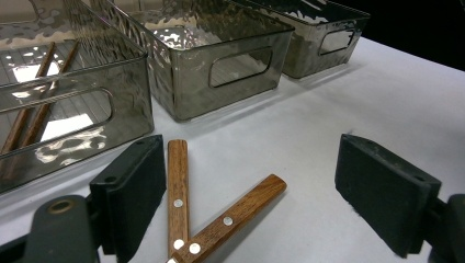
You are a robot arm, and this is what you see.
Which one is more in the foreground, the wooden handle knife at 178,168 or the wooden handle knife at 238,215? wooden handle knife at 238,215
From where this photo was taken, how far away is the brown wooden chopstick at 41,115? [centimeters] 21.7
